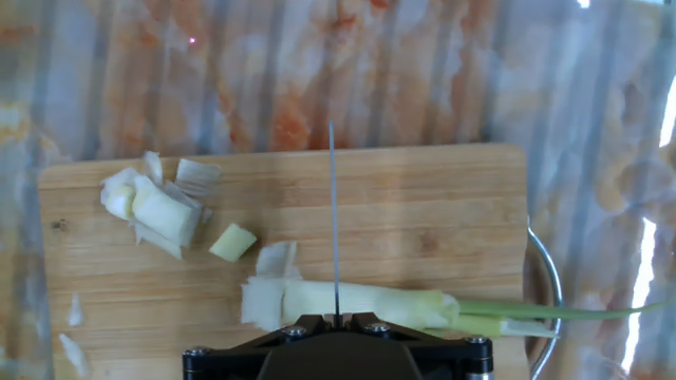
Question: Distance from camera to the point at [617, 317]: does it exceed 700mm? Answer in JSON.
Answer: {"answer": false}

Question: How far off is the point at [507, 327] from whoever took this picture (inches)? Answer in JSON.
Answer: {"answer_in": 13.4}

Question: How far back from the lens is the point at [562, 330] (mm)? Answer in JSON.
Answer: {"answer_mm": 360}

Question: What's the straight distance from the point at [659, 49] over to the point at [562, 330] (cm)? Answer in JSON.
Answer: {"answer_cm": 22.0}

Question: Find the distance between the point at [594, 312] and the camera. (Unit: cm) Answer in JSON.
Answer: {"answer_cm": 35.8}

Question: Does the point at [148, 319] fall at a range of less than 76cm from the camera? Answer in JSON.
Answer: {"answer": true}

